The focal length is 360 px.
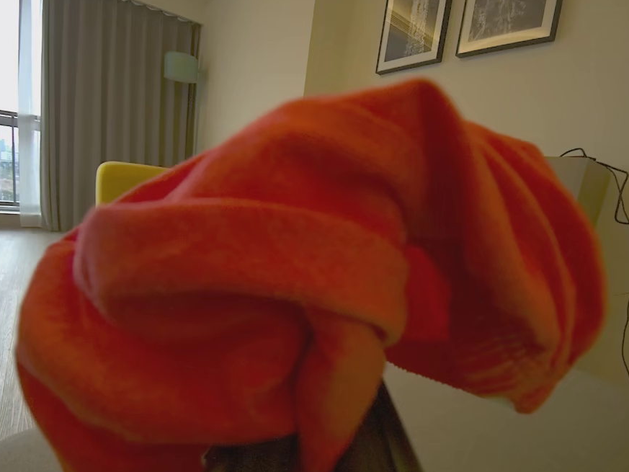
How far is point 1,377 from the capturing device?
1.05 meters

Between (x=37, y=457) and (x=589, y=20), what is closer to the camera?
(x=37, y=457)

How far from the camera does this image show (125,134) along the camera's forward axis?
317.9 centimetres

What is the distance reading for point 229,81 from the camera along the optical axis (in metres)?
2.89

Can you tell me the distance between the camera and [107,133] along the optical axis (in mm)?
3094

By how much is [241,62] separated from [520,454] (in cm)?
289.1

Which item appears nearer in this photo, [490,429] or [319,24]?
[490,429]

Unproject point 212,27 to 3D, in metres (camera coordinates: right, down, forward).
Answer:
(-0.901, -1.848, 3.151)

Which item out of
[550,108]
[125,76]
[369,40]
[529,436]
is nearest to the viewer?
[529,436]

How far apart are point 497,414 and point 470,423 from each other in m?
0.07

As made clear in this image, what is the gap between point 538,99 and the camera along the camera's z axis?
1352 millimetres

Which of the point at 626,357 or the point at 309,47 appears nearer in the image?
the point at 626,357

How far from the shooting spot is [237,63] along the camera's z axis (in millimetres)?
2781

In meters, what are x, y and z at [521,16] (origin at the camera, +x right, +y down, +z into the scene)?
(0.810, -0.859, 1.384)

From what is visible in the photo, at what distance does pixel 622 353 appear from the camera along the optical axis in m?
1.07

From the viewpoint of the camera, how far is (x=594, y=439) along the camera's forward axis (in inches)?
21.46

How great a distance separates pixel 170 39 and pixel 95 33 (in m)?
0.61

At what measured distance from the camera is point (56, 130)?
2858mm

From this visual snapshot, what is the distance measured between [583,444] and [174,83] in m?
3.71

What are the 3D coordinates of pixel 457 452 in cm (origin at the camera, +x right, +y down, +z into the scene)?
(19.1, 28.9, 47.2)

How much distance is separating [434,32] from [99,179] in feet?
7.53

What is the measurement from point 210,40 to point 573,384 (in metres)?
3.55

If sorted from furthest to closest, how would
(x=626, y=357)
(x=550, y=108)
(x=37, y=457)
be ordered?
(x=550, y=108)
(x=626, y=357)
(x=37, y=457)
